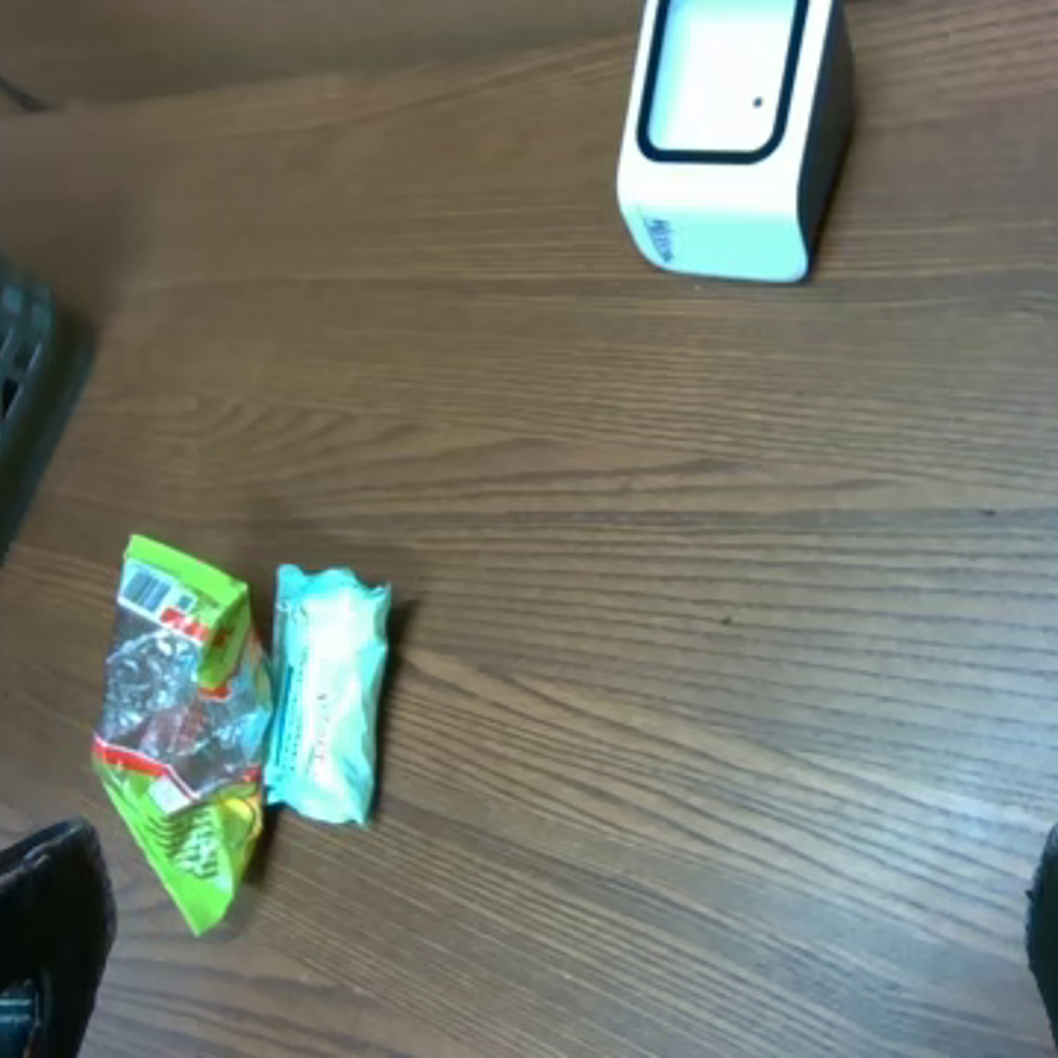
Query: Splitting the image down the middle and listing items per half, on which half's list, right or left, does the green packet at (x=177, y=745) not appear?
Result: right
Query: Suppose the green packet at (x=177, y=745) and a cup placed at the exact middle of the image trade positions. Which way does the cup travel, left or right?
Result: left
